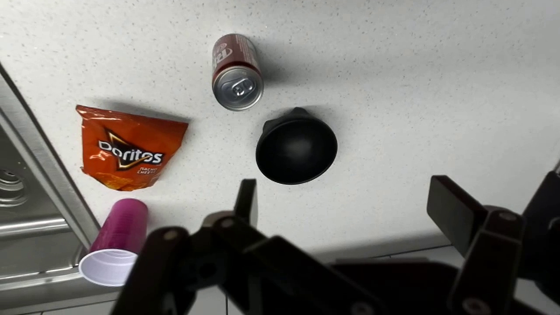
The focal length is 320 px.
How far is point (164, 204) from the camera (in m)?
0.574
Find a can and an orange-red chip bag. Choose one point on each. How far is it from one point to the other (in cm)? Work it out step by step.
Can: pixel (238, 84), depth ≈ 34.1 cm
Orange-red chip bag: pixel (131, 142), depth ≈ 42.7 cm
Offset in the image plane ≈ 16.4 cm
Depth offset = 42.7 - 34.1 = 8.6 cm
Distance = √(offset in the image plane² + depth offset²) = √(16.4² + 8.6²) = 18.5 cm
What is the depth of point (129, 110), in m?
0.452
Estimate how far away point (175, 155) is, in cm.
50.7
